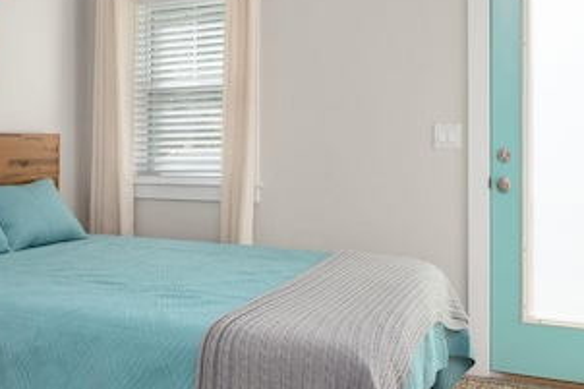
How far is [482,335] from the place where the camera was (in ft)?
12.5

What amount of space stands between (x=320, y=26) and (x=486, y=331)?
1871 mm

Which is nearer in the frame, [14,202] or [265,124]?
[14,202]

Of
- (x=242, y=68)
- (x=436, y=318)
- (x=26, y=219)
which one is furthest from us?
(x=242, y=68)

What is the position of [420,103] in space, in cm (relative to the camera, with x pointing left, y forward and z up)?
(-68, 383, 50)

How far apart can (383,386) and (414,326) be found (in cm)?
48

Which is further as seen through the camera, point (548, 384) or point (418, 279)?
point (548, 384)

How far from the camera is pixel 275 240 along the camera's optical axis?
163 inches

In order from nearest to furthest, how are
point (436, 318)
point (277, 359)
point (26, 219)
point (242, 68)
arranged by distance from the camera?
point (277, 359), point (436, 318), point (26, 219), point (242, 68)

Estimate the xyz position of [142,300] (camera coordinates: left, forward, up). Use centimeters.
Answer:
(51, 228, -36)

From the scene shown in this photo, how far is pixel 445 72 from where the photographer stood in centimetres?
378

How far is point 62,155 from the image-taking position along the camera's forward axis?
4292 millimetres

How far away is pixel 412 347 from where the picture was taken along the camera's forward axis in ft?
7.42

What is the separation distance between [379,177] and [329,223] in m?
0.39

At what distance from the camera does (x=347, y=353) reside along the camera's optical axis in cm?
184

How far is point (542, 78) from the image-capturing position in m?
3.64

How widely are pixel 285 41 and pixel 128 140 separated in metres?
1.20

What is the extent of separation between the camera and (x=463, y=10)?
12.2 ft

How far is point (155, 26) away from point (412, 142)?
1810 mm

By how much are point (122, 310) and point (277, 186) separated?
2.05 meters

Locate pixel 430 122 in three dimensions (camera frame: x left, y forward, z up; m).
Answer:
(-0.72, 3.82, 0.40)

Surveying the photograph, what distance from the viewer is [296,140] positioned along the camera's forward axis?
4.05 m

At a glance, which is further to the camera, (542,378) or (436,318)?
(542,378)
